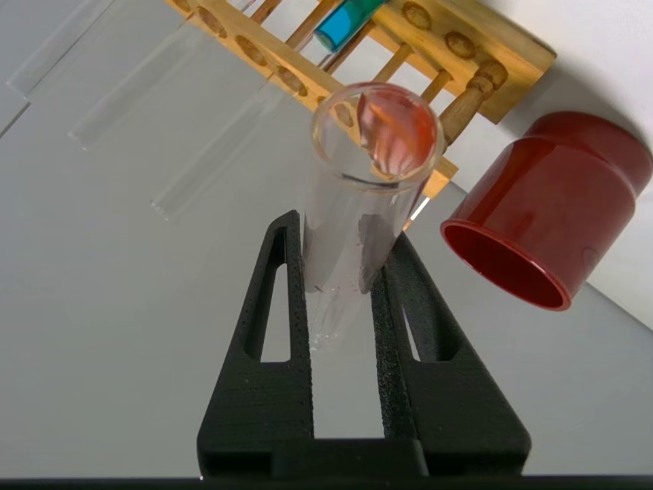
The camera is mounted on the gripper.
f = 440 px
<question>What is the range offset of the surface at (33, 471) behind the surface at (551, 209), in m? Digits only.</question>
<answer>0.170</answer>
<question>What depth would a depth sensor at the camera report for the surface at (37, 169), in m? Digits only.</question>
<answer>0.433</answer>
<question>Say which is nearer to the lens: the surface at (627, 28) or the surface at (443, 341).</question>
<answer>surface at (443, 341)</answer>
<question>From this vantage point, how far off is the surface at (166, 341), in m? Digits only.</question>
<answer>0.417</answer>
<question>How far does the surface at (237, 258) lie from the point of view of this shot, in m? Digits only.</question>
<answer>0.429</answer>
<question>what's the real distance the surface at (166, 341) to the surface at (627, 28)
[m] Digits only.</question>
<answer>0.405</answer>
